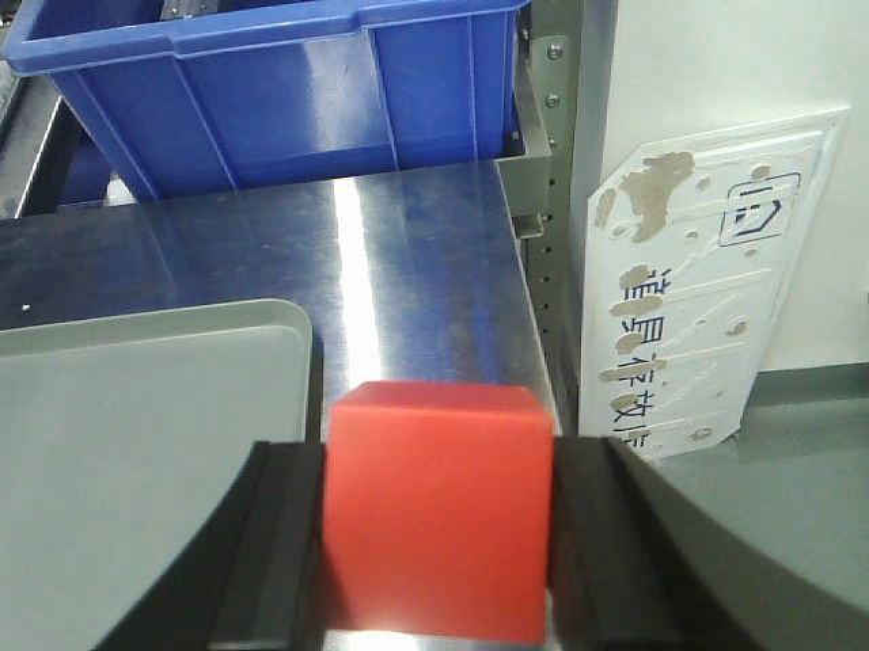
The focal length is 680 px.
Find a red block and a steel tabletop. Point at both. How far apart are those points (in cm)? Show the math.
Red block: pixel (437, 522), depth: about 9.6 cm
Steel tabletop: pixel (409, 258), depth: about 46.3 cm
Difference across the image: about 6.5 cm
Depth difference = 46.3 - 9.6 = 36.7 cm
Straight-line distance = sqrt(difference across the image^2 + depth difference^2) = sqrt(6.5^2 + 36.7^2) = 37.3 cm
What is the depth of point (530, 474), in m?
0.096
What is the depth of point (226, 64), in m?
0.460
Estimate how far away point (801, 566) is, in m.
1.045
